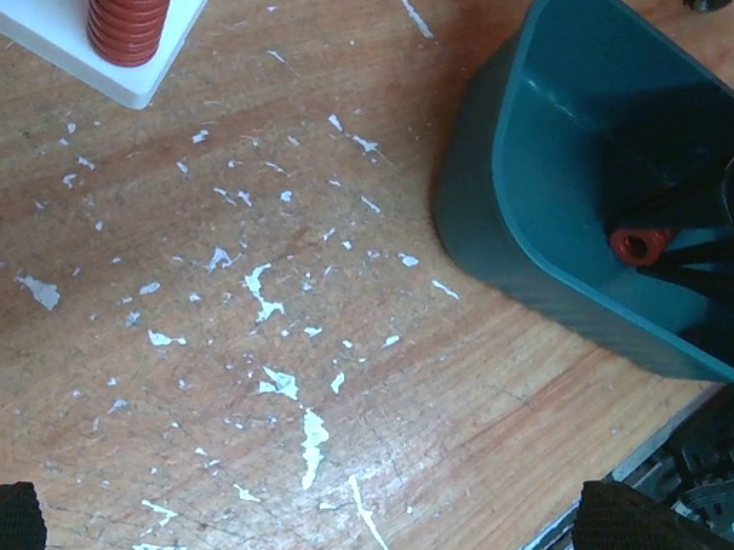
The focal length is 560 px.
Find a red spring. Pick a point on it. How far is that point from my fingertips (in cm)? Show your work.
Where the fingertips would meet: at (306, 508), depth: about 9.5 cm
Red spring: at (129, 6), depth: about 19.7 cm
Forward = object depth - fingertip depth = 19.7 - 9.5 = 10.2 cm
Right of the fingertips: about -6.2 cm
Down from the fingertips: about -14.3 cm
Total distance = sqrt(forward^2 + right^2 + down^2) = sqrt(10.2^2 + (-6.2)^2 + (-14.3)^2) = 18.6 cm
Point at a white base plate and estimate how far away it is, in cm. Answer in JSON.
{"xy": [33, 2], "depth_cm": 22.5}
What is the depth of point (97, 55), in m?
0.23
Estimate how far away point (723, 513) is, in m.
0.37
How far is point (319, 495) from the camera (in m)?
0.26
